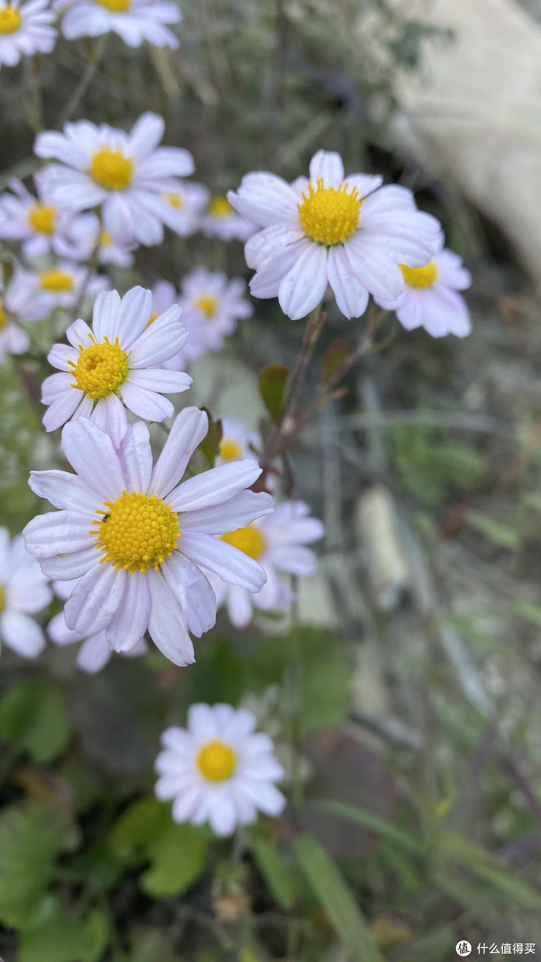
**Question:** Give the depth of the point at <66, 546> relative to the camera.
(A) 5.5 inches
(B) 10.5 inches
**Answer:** A

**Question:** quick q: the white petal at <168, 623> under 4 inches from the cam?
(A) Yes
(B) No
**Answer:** B

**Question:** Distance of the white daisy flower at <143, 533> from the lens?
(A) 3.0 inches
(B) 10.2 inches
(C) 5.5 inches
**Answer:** C

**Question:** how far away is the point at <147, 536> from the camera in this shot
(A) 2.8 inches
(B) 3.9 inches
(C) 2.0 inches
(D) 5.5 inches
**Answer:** D

